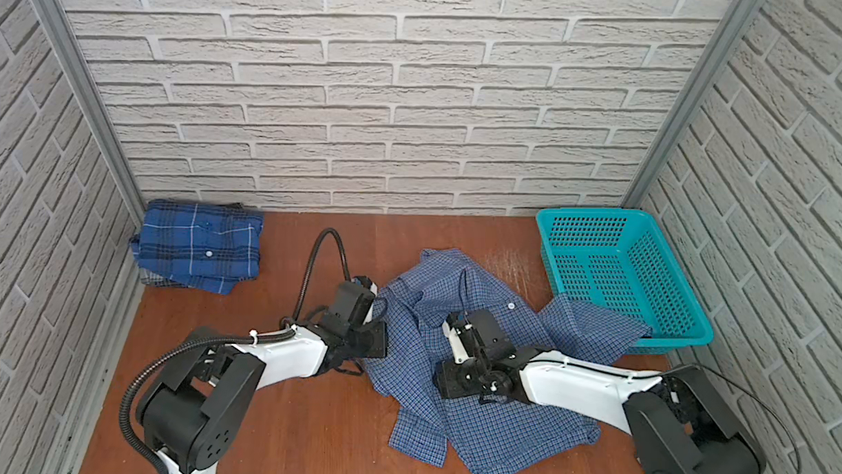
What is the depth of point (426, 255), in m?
1.13
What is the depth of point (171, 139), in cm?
110.6
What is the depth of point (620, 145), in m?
1.13
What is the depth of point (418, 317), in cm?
97.4
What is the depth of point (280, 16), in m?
0.90
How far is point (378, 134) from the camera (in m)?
1.10
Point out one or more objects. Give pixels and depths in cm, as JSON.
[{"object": "folded dark blue plaid shirt", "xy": [173, 243], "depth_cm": 105.3}]
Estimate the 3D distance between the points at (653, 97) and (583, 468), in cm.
76.2
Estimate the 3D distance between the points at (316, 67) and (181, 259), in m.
0.48
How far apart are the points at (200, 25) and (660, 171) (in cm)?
101.5
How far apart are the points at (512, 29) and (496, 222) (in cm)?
46.6
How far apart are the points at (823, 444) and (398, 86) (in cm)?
91.4
